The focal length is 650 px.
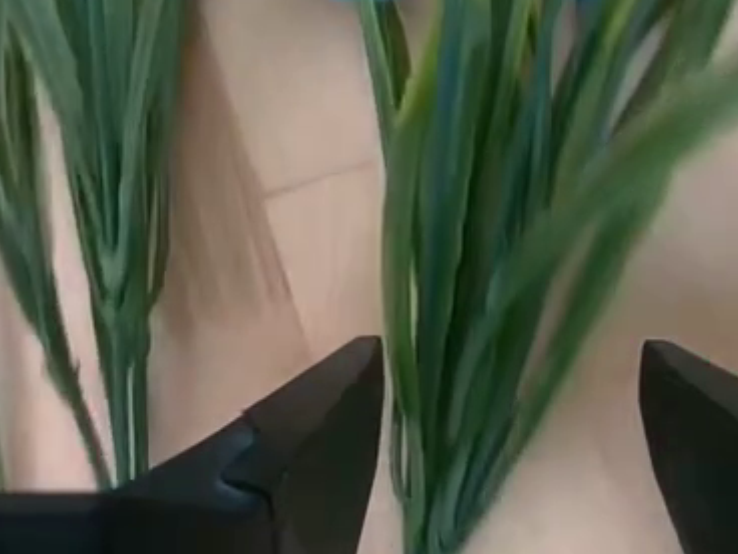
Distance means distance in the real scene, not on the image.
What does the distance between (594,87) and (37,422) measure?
5.19 inches

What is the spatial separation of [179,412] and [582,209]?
9.0cm

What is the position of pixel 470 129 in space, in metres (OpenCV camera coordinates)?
(0.017, -0.024, 0.104)

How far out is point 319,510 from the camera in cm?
7.3

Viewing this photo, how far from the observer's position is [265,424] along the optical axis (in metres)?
0.075

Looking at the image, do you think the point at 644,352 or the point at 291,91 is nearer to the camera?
the point at 644,352

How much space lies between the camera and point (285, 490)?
0.063 m

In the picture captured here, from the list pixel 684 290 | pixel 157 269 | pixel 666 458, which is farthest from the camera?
pixel 157 269

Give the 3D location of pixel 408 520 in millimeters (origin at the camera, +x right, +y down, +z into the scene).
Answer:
(8, 44, 119)

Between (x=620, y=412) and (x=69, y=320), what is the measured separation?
0.110m

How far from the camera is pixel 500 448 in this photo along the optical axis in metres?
0.116

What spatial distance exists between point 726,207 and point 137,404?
0.386ft

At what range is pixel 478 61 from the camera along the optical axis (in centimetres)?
10.3

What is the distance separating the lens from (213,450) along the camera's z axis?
6.9 cm

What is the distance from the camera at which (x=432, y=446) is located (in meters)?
0.114

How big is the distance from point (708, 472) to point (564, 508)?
46 millimetres

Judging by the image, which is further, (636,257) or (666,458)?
(636,257)

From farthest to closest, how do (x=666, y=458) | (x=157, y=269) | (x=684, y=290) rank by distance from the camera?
(x=157, y=269) → (x=684, y=290) → (x=666, y=458)

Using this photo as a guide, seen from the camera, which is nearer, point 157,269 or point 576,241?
point 576,241

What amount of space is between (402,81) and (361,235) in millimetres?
30

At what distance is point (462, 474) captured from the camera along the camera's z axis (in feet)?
0.376

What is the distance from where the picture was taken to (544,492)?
12.1 centimetres

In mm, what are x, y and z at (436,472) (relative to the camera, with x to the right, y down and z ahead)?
(12, 34, 115)
